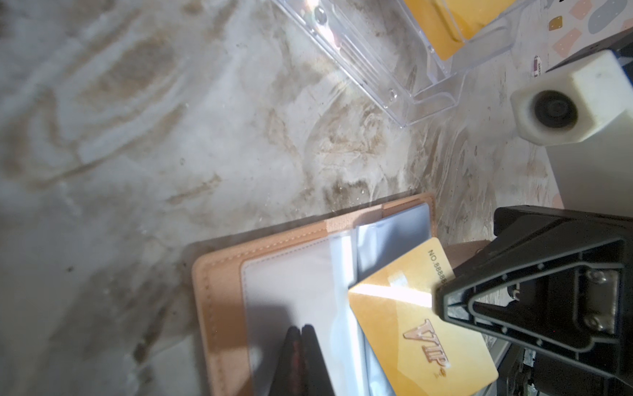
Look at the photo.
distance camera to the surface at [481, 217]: 25.8 cm
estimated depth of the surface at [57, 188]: 5.7 cm
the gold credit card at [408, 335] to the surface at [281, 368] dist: 8.4 cm
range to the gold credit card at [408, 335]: 12.9 cm
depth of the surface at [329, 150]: 12.0 cm
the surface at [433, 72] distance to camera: 18.9 cm
